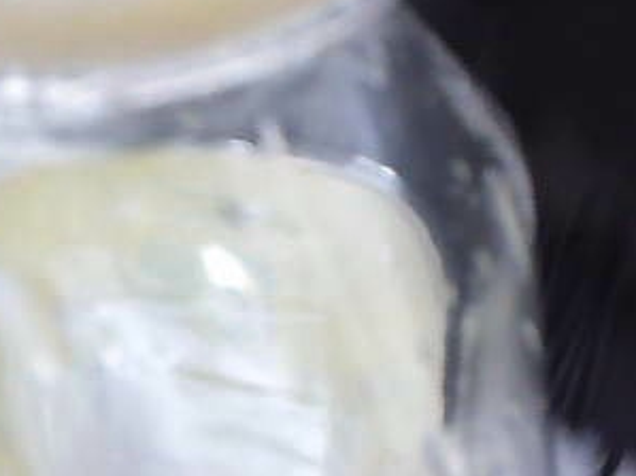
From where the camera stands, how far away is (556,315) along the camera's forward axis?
326mm

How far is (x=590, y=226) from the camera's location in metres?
0.355

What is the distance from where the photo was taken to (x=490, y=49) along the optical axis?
0.937ft

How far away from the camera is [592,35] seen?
263mm
